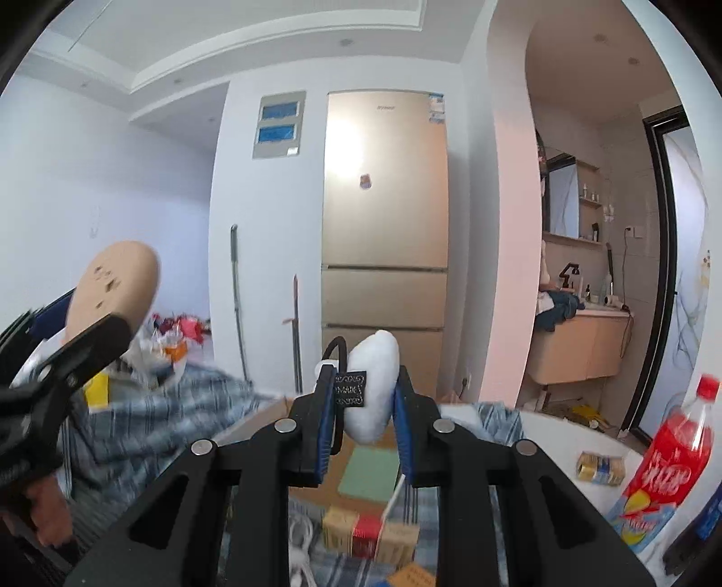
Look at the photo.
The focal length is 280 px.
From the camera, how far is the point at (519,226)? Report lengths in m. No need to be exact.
approximately 1.1 m
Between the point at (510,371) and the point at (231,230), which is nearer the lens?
the point at (510,371)
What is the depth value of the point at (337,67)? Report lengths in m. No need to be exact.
approximately 1.4 m
